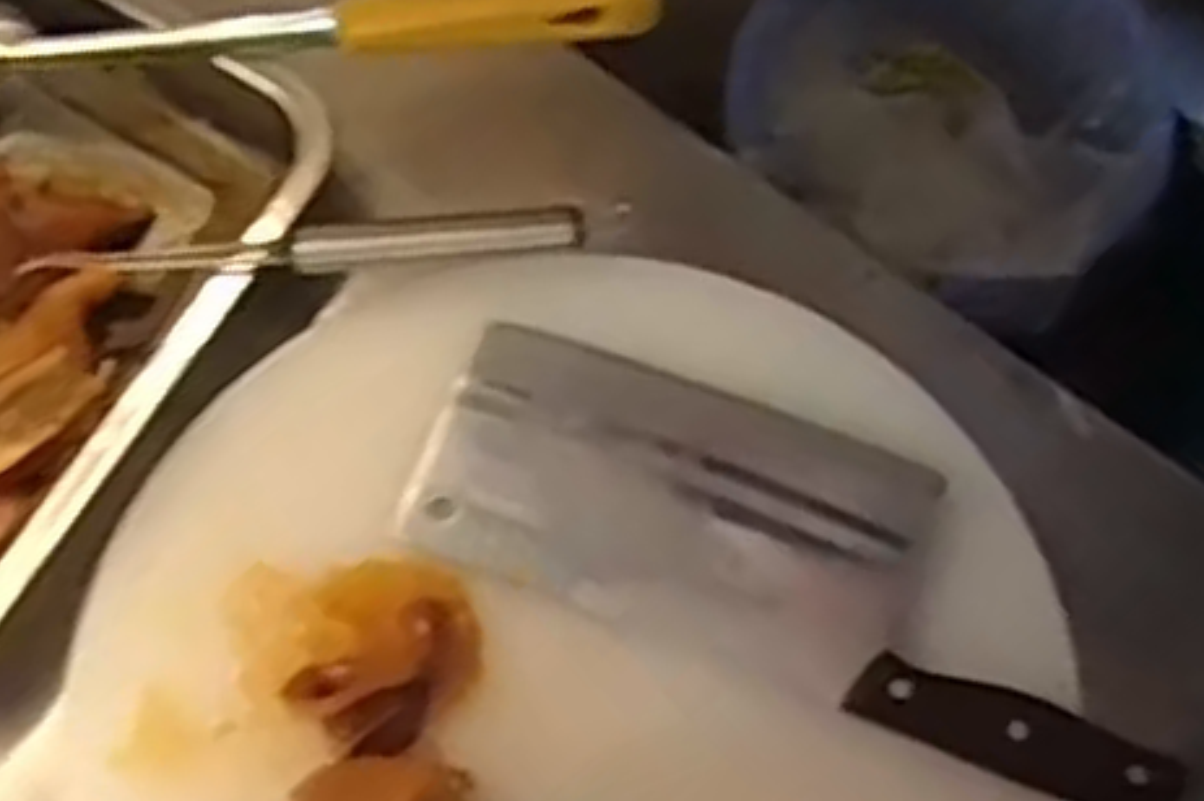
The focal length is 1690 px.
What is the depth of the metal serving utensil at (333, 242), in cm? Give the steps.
Edge pixels: (19, 273), (583, 216)
True size ≈ 22.5 cm
Apparent size = √((583 - 19)² + (273 - 216)²) = 567 px
Depth = focal length × true size / apparent size = 1690 × 22.5 / 567 = 67.1 cm
